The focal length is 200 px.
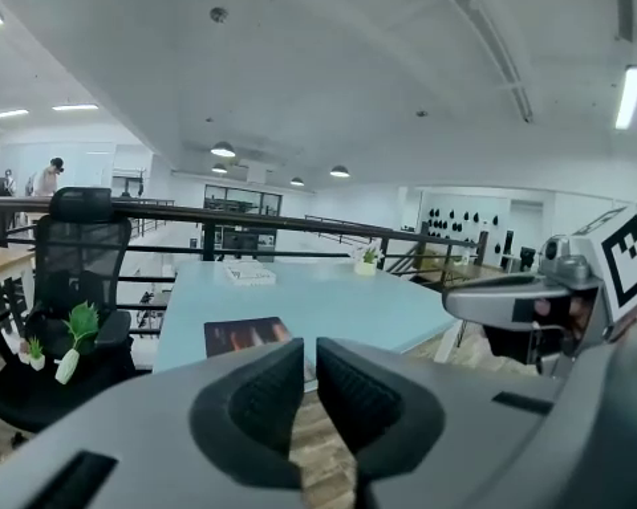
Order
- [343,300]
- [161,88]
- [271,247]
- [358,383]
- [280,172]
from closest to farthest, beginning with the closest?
[358,383], [343,300], [161,88], [280,172], [271,247]

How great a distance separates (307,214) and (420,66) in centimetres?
626.9

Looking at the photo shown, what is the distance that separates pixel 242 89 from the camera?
285.2cm

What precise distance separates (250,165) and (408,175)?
500.3cm

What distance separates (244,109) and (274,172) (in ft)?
11.31

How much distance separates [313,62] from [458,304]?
365.9cm

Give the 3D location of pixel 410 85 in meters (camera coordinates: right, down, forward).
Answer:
(1.581, -2.765, 2.507)

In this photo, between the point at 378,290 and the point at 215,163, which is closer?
the point at 378,290

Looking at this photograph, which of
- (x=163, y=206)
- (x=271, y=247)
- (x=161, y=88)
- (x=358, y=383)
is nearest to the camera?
(x=358, y=383)

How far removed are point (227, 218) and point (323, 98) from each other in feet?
11.78

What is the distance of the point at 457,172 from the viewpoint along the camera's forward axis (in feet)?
11.22

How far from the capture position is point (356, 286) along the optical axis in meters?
0.91

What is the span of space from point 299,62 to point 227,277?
340.9cm

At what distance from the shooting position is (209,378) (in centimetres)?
6.4

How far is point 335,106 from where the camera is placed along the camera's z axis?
3.41m

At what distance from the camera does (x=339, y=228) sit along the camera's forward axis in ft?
4.65

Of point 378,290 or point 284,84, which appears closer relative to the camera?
point 378,290

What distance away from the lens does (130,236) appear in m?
0.70

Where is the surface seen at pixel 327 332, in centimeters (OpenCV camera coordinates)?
(2.4, 20.8, 51.8)

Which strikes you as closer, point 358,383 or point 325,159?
point 358,383

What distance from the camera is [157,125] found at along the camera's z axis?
2690 mm

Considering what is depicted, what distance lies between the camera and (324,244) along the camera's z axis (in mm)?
7186

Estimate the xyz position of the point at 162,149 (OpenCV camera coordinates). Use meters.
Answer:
(-3.604, -2.413, 3.479)
